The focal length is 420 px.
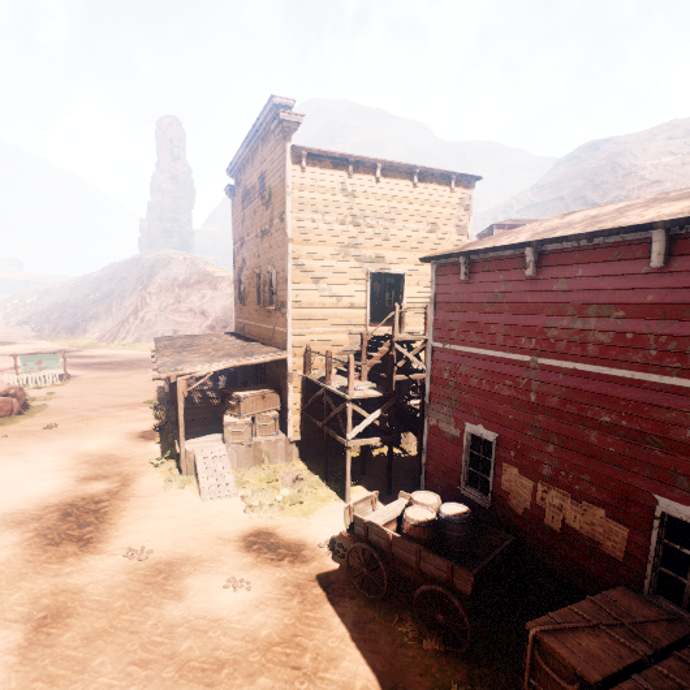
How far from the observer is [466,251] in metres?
9.18

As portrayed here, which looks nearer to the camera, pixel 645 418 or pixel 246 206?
pixel 645 418

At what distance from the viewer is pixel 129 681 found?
20.4 ft

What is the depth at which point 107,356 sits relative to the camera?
44.3 meters

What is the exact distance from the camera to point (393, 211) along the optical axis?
16.4 metres

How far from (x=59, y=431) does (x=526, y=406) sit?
19.9 meters

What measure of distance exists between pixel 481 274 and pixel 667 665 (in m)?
6.91

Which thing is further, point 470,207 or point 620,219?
point 470,207

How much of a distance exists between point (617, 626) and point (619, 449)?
2458mm

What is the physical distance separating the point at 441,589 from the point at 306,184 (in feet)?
42.3

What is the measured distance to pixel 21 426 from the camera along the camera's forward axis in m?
19.2

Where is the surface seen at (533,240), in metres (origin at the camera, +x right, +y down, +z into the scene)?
(3.30, -1.83, 7.65)

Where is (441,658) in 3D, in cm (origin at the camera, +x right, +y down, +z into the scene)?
(167, 542, 691)

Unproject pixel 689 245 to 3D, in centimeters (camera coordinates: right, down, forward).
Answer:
(450, -128, 576)

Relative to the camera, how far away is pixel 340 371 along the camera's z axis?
15603 millimetres

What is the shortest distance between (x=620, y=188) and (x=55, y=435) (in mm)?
83783

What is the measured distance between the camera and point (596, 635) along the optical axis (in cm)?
531

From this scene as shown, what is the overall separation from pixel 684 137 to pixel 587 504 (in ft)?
312

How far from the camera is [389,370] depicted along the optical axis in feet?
41.1

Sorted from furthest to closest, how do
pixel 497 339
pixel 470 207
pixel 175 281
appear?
1. pixel 175 281
2. pixel 470 207
3. pixel 497 339

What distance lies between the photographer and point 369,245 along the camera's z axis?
53.0ft

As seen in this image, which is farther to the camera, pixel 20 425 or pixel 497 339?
pixel 20 425

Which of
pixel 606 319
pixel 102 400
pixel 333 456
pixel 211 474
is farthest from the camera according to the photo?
pixel 102 400
